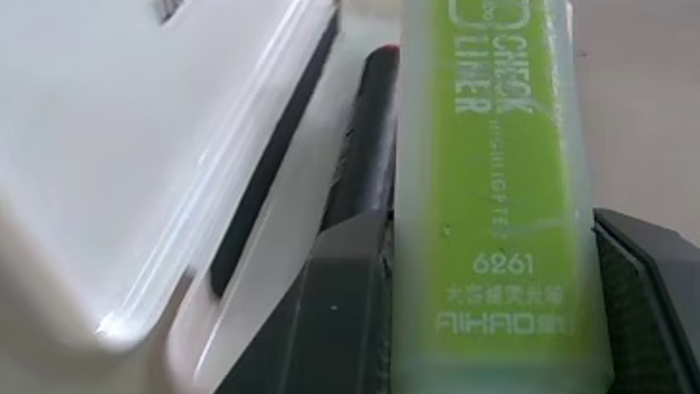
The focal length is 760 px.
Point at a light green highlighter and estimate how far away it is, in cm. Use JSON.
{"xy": [500, 350], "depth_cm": 8.1}
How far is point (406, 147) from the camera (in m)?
0.097
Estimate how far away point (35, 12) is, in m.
0.138
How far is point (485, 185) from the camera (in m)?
0.091
